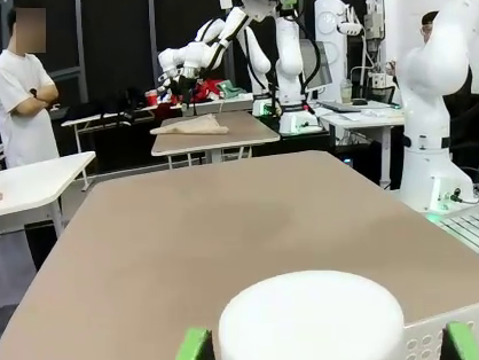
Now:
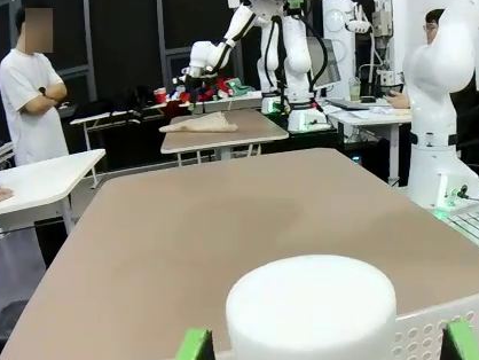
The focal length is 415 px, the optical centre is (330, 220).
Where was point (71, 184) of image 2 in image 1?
[61, 186]
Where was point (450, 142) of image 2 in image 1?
[443, 145]
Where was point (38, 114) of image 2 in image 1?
[29, 115]
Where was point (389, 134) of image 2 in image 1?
[380, 137]
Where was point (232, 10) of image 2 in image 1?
[224, 11]
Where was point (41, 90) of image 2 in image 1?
[32, 91]
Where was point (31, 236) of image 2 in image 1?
[21, 240]
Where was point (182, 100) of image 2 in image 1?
[173, 102]
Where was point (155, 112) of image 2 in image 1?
[146, 115]
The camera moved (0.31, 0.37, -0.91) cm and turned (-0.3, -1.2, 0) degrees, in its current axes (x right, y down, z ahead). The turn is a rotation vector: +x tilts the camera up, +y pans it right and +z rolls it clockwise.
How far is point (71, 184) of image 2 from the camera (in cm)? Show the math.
Match in image 1: (61, 186)
Lens distortion: too large to triangulate
Depth by eye ≈ 97.1 cm
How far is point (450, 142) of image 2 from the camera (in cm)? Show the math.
Match in image 1: (443, 145)
Lens distortion: too large to triangulate
Depth by eye ≈ 94.8 cm
